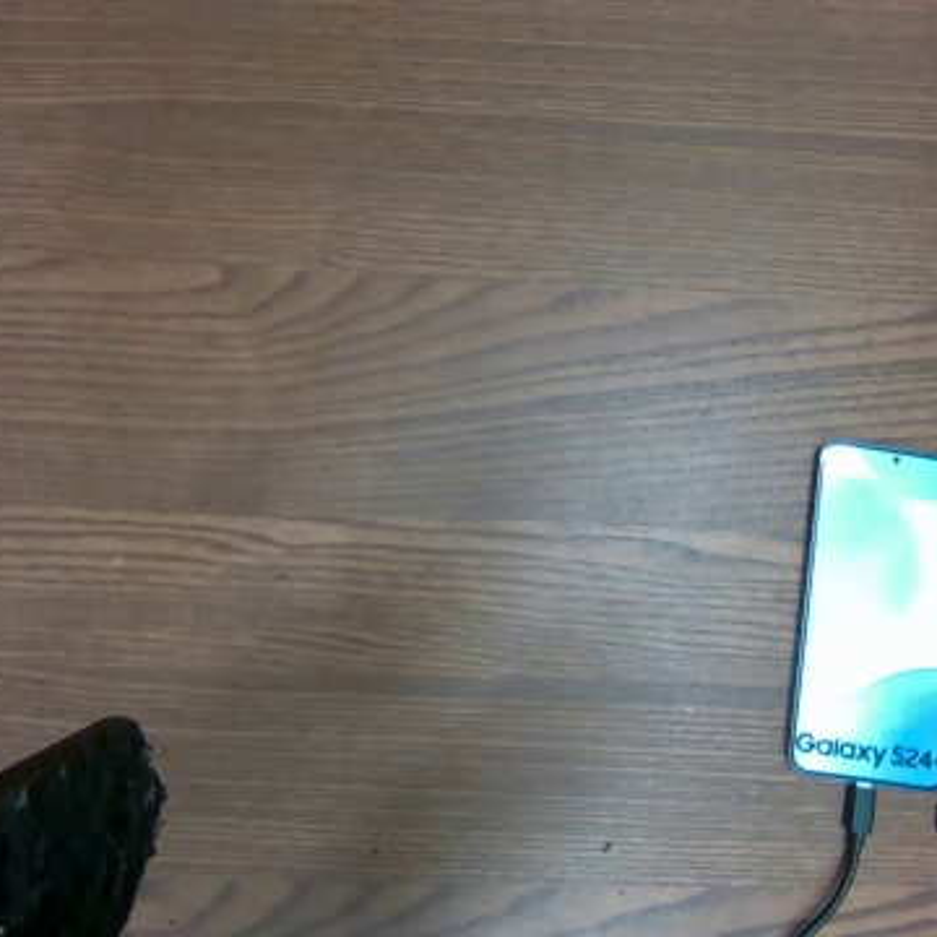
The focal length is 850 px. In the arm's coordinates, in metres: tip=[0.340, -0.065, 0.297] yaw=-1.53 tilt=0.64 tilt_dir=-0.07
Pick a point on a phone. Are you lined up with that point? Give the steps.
Phone: pixel (873, 693)
Spot straight below the gripper: (506, 655)
Gap right in the image ≈ 0.170 m
Gap up in the image ≈ -0.016 m
Image right, in the arm's axes = (cos(yaw), sin(yaw)) = (cos(-1.53), sin(-1.53)) = (0.041, -0.999)
Image up, in the arm's axes = (-sin(yaw), cos(yaw)) = (0.999, 0.041)
Move = gap right × image right + gap up × image up = 0.170 × (0.041, -0.999) + (-0.016) × (0.999, 0.041) = (-0.009, -0.170) m
Goal = tip + move = (0.340, -0.065) + (-0.009, -0.170) = (0.331, -0.235) m
Length of the move = √((-0.009)² + (-0.170)²) = 0.170 m
Lined up (within 0.02 m)? 0.170 ≥ 0.02, so no
